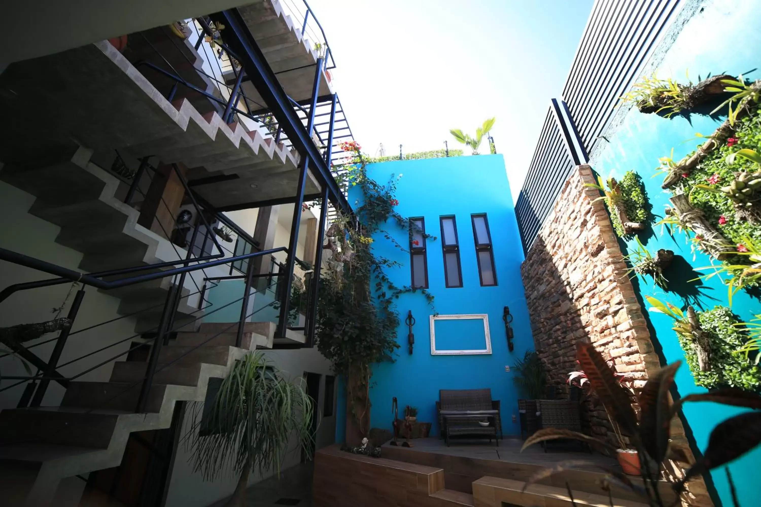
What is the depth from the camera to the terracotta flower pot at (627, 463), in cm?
266.2
